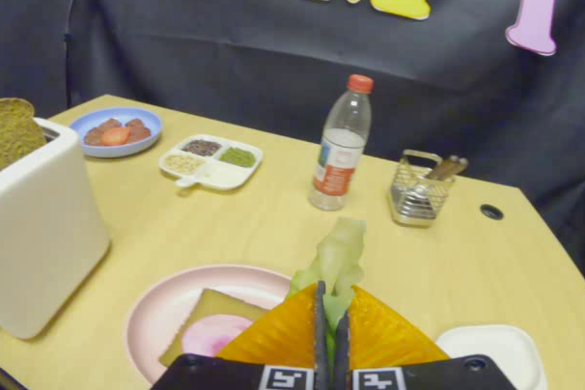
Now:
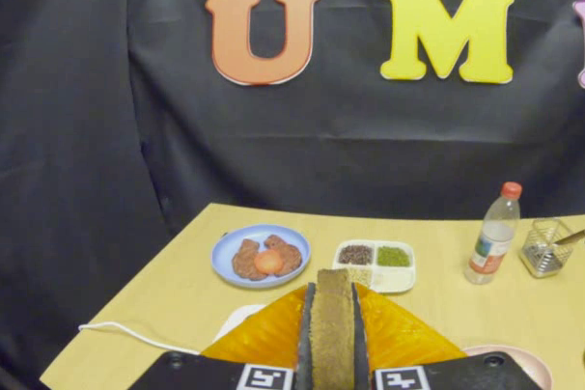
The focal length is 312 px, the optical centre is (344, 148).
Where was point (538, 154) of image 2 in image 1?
[446, 103]
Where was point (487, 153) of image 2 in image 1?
[386, 85]
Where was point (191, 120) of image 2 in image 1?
[114, 20]
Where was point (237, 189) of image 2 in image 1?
[134, 84]
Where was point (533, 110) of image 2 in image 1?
[446, 52]
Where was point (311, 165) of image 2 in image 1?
[202, 71]
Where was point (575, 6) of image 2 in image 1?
out of view
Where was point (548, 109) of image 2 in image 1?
[464, 55]
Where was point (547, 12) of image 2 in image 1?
out of view
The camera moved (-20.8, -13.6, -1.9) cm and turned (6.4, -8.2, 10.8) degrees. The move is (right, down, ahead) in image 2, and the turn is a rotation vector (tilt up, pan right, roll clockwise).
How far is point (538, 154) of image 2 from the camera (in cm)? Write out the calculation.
Same point in image 1: (446, 103)
Lens distortion: too large to triangulate
Depth by eye ≈ 77.0 cm
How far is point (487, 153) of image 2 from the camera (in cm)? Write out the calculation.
Same point in image 1: (386, 85)
Lens distortion: too large to triangulate
Depth by eye ≈ 78.3 cm
